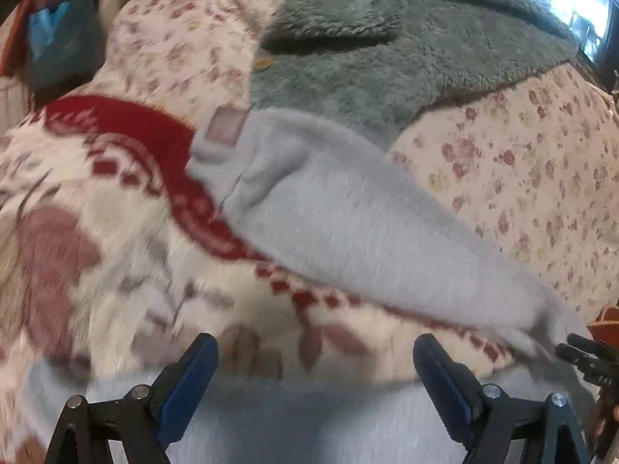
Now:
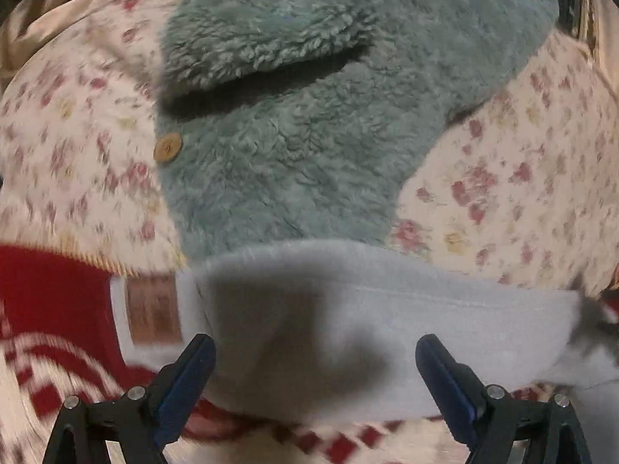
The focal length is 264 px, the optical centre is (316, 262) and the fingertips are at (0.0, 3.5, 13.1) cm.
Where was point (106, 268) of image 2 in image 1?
[187, 125]
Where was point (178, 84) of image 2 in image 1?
[282, 31]
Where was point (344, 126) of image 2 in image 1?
[368, 73]
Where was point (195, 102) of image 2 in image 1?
[285, 46]
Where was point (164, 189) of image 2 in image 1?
[250, 85]
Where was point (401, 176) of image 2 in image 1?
[396, 111]
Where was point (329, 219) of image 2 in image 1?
[347, 119]
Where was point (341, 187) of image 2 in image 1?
[358, 103]
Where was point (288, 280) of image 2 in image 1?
[312, 139]
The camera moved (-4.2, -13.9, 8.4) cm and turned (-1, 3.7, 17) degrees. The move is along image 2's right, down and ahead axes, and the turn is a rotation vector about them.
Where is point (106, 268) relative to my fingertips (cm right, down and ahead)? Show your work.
Same point in image 1: (187, 125)
Lens distortion: too large to triangulate
Depth by eye ≈ 19.6 cm
Right of the camera ≈ -20.4 cm
Down from the camera ≈ 0.6 cm
From the fingertips = (right, down, depth) - fingertips = (-20.4, 0.6, 19.6) - (0.0, 3.5, 13.1) = (-20.4, -2.9, 6.5) cm
Is that point where the fingertips would close? no
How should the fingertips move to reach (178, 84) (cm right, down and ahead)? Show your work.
Same point in image 1: (282, 31)
Lens distortion: too large to triangulate
Depth by eye ≈ 13.6 cm
Right of the camera ≈ -9.7 cm
Down from the camera ≈ -12.6 cm
From the fingertips = (right, down, depth) - fingertips = (-9.7, -12.6, 13.6) - (0.0, 3.5, 13.1) = (-9.7, -16.1, 0.5) cm
Is that point where the fingertips would close? no
